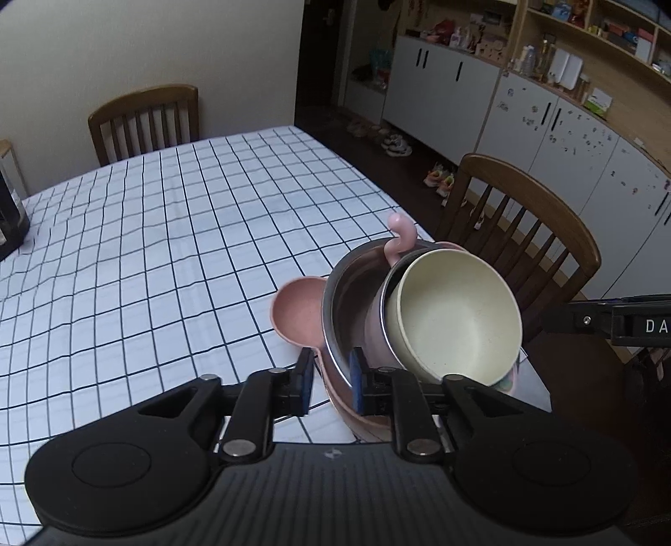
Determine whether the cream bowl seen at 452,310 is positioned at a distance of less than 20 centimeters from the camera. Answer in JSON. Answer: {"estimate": false}
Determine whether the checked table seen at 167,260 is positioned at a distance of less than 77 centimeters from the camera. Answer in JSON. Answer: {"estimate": true}
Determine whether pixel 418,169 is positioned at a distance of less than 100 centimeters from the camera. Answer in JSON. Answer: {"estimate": false}
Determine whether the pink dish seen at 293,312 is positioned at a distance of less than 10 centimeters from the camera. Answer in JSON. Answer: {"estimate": false}
